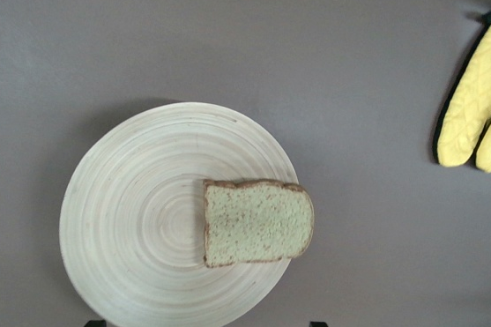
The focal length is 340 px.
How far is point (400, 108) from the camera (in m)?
0.527
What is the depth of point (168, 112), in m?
0.365
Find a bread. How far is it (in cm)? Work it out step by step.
Location: (260, 219)
Edge pixels: (206, 223), (313, 222)
Size in the image = sqrt((313 - 206)**2 + (223 - 222)**2) = 107 px
True size ~ 14.1 cm
Distance = focal length * true size / size in the image = 340 * 14.1 / 107 = 44.8 cm
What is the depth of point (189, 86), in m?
0.404
